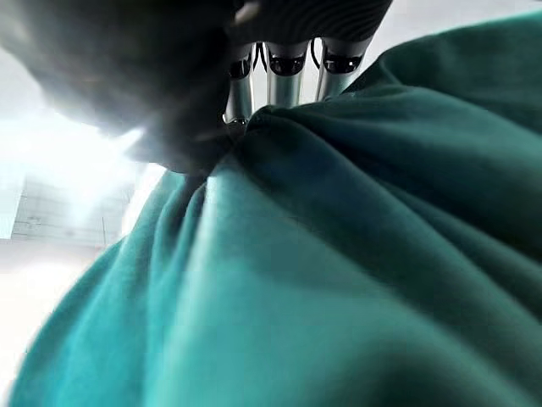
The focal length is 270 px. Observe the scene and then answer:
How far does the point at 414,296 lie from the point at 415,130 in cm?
4.6

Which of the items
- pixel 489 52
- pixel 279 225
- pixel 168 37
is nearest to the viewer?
pixel 168 37

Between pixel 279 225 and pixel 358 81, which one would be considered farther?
pixel 358 81

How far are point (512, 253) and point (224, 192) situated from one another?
6.5 centimetres

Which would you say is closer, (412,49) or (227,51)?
(227,51)

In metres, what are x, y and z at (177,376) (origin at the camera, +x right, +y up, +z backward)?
(-0.015, -0.029, -0.049)

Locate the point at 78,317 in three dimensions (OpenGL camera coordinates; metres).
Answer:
(-0.046, -0.026, -0.068)

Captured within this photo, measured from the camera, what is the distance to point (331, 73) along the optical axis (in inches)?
4.05

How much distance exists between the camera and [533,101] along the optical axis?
0.257 ft

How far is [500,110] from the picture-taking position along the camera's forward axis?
82 mm

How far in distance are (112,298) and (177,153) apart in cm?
4.1

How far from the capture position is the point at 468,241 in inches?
2.26

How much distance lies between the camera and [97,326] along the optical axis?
6.3cm

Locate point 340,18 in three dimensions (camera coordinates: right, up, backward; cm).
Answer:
(2.1, 5.2, -7.0)

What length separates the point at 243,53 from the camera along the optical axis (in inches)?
3.31

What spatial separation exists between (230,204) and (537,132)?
0.084 metres

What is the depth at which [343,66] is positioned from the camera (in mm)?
102

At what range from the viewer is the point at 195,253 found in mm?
62

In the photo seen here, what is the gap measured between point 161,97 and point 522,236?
0.082 meters

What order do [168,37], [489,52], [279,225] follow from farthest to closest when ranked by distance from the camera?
1. [489,52]
2. [279,225]
3. [168,37]

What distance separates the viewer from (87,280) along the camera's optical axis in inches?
3.00

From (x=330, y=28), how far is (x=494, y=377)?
0.277 ft

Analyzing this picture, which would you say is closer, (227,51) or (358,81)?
(227,51)
